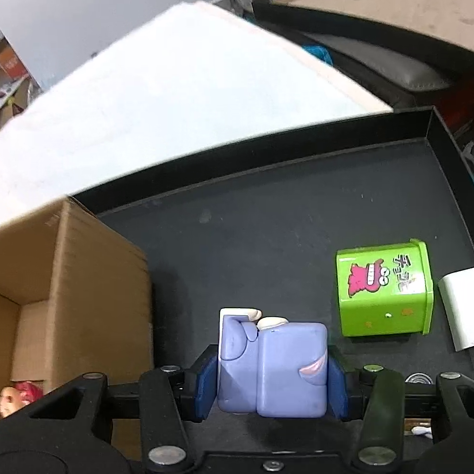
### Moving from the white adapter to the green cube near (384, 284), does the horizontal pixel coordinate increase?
No.

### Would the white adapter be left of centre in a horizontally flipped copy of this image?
Yes.

